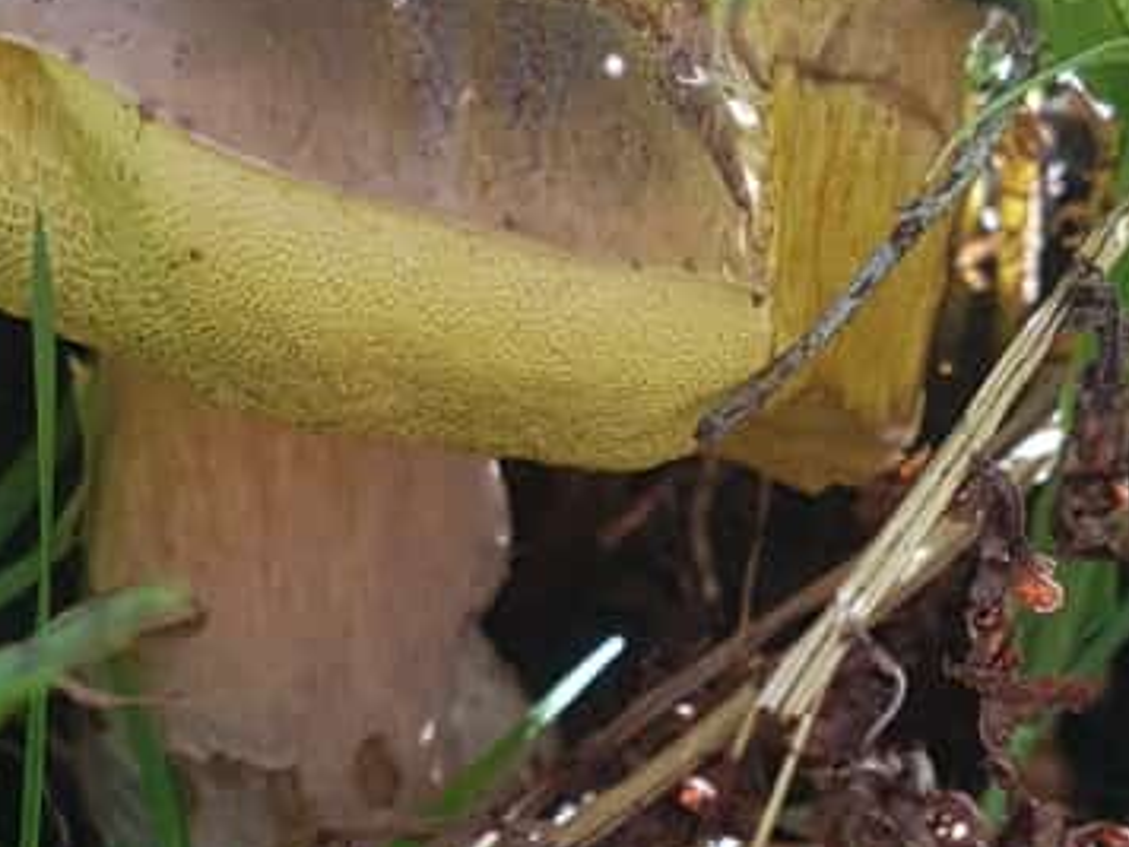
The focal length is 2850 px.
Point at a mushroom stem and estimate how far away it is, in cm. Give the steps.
Position in the image: (296, 613)
Opposite edges: (122, 360), (407, 813)
Apparent size = sqrt((407 - 122)^2 + (813 - 360)^2) = 535 px
Real size: about 6.0 cm
Distance from the camera = focal length * real size / apparent size = 2850 * 6.0 / 535 = 32.0 cm
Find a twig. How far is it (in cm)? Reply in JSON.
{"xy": [654, 775], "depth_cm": 29.5}
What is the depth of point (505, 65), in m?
0.247
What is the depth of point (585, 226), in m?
0.247
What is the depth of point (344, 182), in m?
0.238
